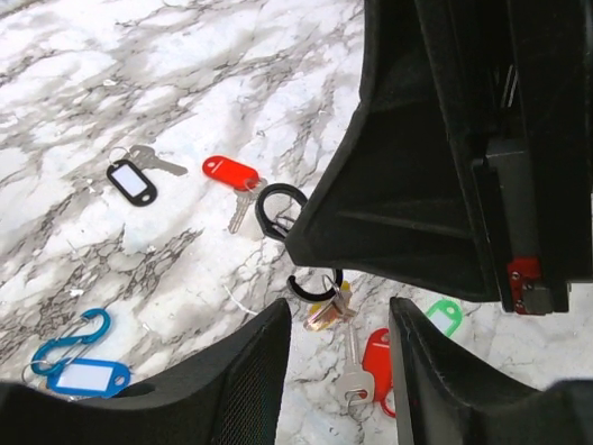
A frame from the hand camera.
### If the picture were gradually cropped from its left side, which of the red tag at column 240, row 176 or the black tag at column 126, row 176 would survive longer?
(A) the red tag (B) the black tag
A

### If I poke the black tag at column 126, row 176 on its right side, will it slide toward the centre of the photo?
(A) yes (B) no
B

### Which direction would be a mistaken instruction for sliding from the red tag at column 240, row 176 over to the blue tag at column 83, row 377 in this image, right or left?
(A) right (B) left
A

### A lid slides in horizontally and hides the blue clip at column 71, row 342 only after hiding the green tag at column 445, row 314. From which side of the image does it enter: right or left?
(A) left (B) right
B

### After rotating the image 360 degrees, does the blue tag at column 83, row 377 appear to the left of the green tag at column 445, row 314?
(A) no (B) yes
B

